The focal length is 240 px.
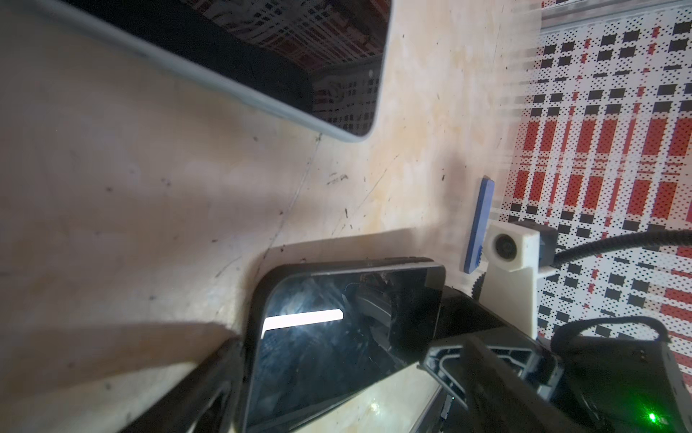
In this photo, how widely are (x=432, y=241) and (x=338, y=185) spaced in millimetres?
160

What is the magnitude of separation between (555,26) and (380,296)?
788 millimetres

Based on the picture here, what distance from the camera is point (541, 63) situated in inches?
23.84

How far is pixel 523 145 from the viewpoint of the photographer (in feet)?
2.052

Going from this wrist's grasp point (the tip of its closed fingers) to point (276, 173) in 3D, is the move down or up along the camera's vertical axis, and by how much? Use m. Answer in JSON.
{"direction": "up", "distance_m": 0.066}

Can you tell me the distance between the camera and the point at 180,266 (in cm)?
7.6

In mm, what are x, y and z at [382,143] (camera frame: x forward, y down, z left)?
(148, -40, -19)

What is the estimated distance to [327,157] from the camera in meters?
0.115

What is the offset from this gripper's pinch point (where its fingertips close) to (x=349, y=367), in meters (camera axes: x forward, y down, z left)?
(0.043, 0.030, 0.000)

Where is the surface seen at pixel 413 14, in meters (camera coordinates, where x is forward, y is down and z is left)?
(0.148, -0.113, -0.038)

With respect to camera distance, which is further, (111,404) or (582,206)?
(582,206)

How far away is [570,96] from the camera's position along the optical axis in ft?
1.875

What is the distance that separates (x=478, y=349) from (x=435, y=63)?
0.178 m

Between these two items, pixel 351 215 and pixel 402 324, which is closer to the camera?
pixel 351 215

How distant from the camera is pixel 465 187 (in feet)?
1.025

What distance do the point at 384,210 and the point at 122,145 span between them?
13.2 centimetres

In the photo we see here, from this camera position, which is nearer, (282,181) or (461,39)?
(282,181)

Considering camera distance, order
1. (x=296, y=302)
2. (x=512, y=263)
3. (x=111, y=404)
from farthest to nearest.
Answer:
(x=512, y=263) > (x=296, y=302) > (x=111, y=404)

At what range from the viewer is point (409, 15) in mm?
145

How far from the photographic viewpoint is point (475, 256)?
405 millimetres

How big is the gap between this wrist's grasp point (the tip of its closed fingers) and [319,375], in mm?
41

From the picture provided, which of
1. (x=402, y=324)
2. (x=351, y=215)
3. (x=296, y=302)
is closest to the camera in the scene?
(x=296, y=302)

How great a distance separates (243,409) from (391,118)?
15.4cm

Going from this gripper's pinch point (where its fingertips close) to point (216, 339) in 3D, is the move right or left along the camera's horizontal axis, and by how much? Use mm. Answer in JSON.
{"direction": "left", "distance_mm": 49}

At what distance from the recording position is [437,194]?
23.7cm

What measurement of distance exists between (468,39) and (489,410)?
265mm

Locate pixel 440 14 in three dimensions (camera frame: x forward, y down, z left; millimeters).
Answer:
(174, -133, -63)
